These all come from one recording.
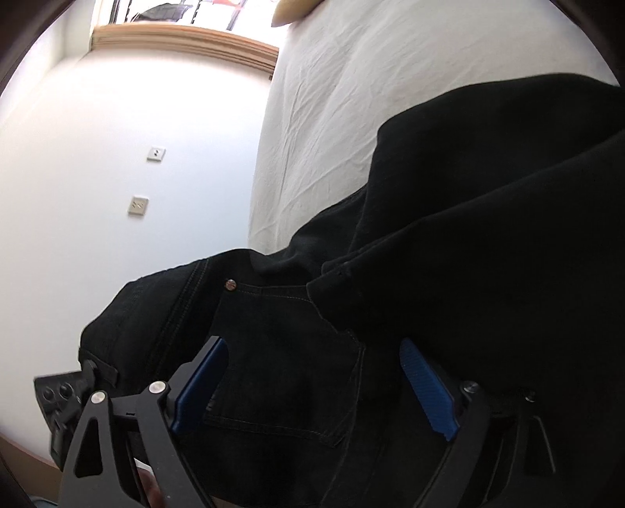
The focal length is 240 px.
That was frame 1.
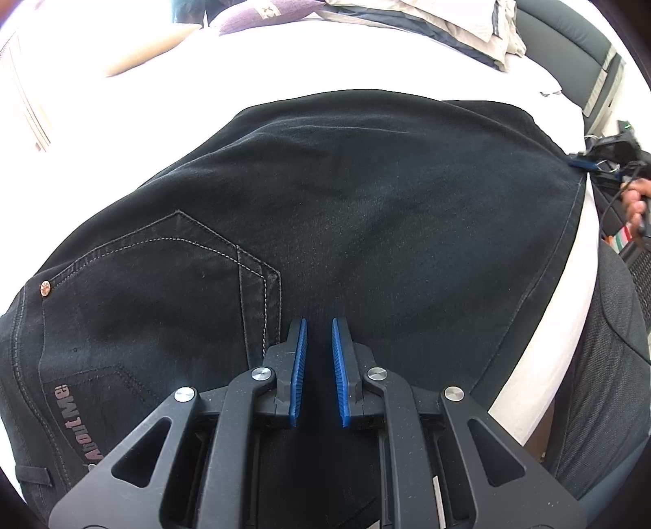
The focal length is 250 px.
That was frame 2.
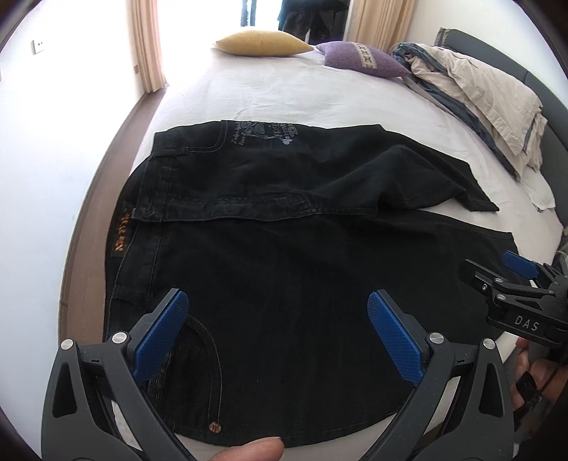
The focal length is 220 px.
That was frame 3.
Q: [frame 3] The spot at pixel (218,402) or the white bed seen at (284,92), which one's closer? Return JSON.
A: {"result": "spot at pixel (218,402)"}
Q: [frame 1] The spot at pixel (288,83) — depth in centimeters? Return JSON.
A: {"result_cm": 35.8}
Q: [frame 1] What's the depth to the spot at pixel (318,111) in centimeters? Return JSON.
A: {"result_cm": 23.4}
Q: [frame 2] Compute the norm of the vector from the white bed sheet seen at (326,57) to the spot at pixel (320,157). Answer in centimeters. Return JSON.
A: {"result_cm": 31.8}
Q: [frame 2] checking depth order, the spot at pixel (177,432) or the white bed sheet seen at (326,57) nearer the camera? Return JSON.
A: {"result": "spot at pixel (177,432)"}
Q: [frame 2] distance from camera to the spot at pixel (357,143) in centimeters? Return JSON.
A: {"result_cm": 18.9}
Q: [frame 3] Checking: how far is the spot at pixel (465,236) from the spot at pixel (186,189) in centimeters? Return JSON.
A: {"result_cm": 47.0}
